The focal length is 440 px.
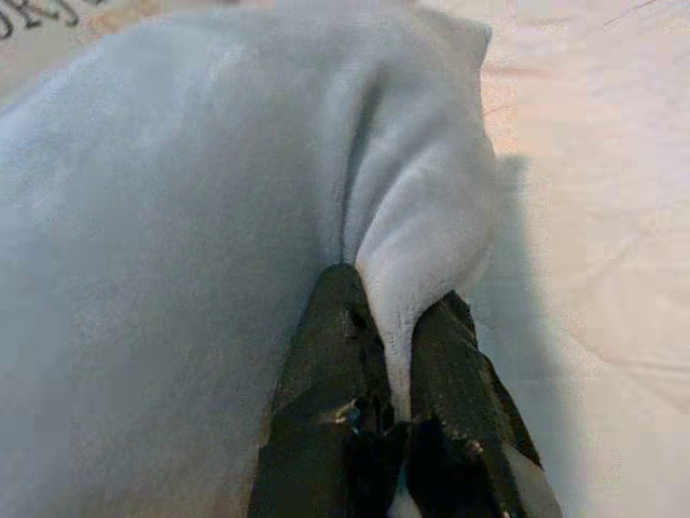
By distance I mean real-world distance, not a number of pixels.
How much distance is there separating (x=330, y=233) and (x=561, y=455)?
0.175 m

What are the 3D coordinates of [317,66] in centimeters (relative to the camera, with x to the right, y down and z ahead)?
(-0.7, -5.1, 11.8)

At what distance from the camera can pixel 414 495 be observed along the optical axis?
6.5cm

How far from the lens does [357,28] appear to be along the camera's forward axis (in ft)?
0.433

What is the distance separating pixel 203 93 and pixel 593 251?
25.2 cm

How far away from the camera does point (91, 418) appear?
0.069m

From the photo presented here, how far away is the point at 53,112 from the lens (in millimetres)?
102

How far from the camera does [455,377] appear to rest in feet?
0.213

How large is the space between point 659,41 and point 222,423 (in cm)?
50.2

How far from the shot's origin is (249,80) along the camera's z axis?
0.110 m

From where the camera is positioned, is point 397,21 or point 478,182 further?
point 397,21

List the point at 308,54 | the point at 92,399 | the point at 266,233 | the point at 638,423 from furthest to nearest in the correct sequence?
the point at 638,423, the point at 308,54, the point at 266,233, the point at 92,399

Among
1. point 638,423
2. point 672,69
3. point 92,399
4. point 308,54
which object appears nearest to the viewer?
point 92,399

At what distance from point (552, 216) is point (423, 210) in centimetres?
24.8

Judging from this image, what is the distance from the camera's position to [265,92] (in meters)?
0.109

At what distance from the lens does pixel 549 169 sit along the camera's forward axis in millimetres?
341

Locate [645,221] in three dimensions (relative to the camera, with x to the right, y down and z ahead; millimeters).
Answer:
(186, -22, 272)

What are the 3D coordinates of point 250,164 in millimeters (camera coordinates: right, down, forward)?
(-21, -20, 98)

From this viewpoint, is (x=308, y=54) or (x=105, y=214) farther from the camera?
(x=308, y=54)

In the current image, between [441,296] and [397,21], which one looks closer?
[441,296]

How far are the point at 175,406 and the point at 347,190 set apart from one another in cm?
5.7

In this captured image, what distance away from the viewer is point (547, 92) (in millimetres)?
410
